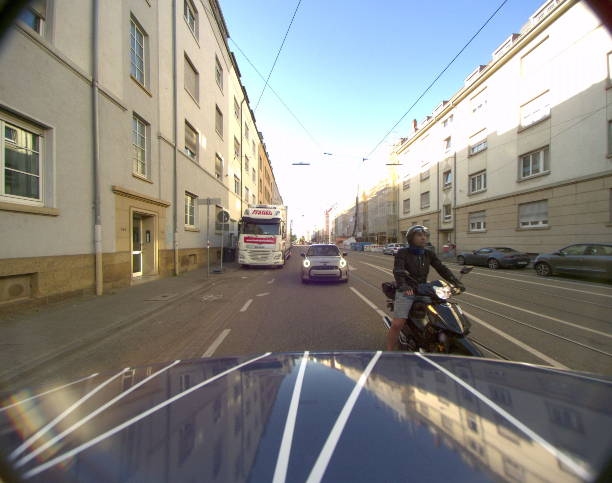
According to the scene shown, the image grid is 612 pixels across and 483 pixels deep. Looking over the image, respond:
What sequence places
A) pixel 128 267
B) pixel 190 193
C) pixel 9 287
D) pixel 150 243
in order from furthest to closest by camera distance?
pixel 190 193
pixel 150 243
pixel 128 267
pixel 9 287

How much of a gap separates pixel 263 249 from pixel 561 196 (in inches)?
662

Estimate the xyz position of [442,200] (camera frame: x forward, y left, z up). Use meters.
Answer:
(22.03, -13.86, 4.42)

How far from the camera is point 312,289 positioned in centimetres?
755

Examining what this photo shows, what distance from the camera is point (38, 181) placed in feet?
14.8

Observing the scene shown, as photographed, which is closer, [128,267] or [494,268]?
[128,267]

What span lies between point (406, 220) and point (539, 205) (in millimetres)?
15913

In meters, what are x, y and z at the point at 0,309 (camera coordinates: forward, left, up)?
(3.90, 5.57, -1.19)

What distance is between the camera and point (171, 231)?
8.96 m

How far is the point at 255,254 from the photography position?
11.4m

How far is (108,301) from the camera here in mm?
5548

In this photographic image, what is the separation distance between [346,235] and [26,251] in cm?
6235

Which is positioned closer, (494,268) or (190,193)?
(190,193)

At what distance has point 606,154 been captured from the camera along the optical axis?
405 inches

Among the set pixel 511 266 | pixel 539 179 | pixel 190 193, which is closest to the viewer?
pixel 190 193

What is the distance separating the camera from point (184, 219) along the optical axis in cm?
1001

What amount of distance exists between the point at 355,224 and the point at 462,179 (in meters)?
26.2

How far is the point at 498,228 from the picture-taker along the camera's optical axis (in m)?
15.8

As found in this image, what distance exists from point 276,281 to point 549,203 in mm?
16388

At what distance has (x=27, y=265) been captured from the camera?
13.7ft

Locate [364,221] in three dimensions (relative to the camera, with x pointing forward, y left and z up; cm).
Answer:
(4567, -1224, 477)

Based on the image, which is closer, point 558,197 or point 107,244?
point 107,244

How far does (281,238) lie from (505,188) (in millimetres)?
16330
